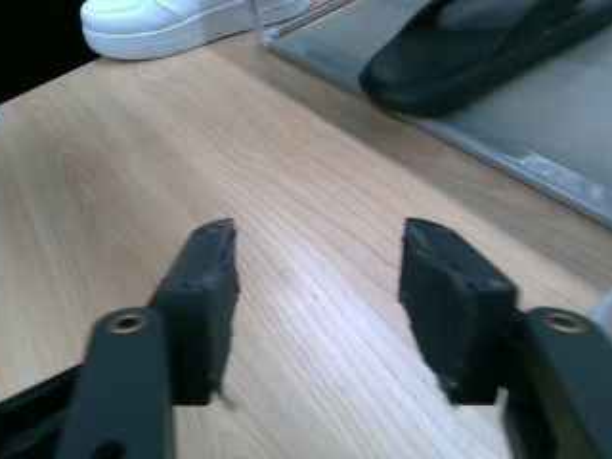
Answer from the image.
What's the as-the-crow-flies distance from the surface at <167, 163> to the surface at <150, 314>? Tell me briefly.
approx 30.0 cm
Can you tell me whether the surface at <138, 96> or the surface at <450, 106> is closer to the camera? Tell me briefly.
Looks like the surface at <450, 106>.
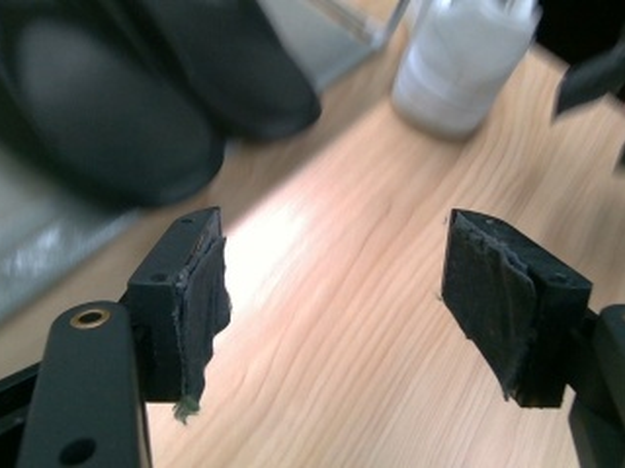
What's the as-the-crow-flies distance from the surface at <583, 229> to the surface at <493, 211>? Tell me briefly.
approx 8.7 cm
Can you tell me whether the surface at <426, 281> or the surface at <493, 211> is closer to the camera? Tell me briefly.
Looks like the surface at <426, 281>.
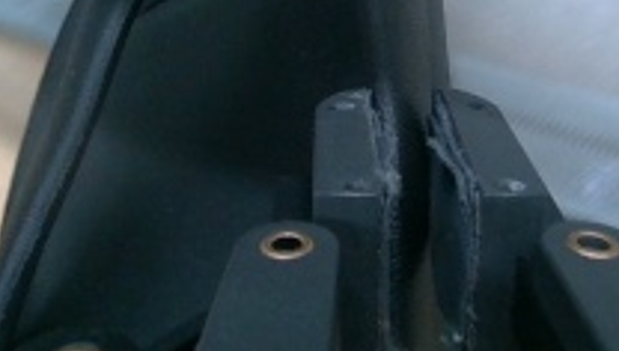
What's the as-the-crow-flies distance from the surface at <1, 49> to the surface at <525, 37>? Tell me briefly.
approx 19.8 cm
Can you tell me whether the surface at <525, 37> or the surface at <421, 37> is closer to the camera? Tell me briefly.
Looks like the surface at <421, 37>.
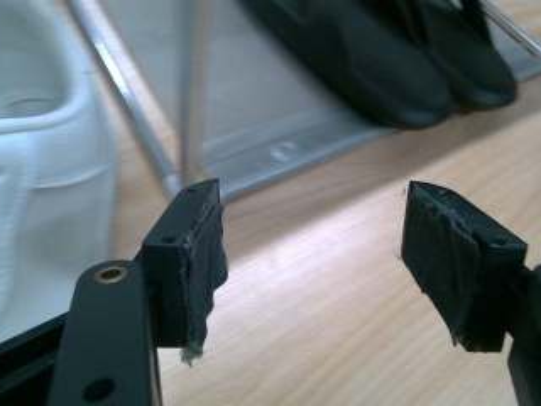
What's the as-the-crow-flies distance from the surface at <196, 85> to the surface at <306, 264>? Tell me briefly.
approx 13.1 cm
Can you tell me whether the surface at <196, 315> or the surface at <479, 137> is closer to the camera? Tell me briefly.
Looks like the surface at <196, 315>.
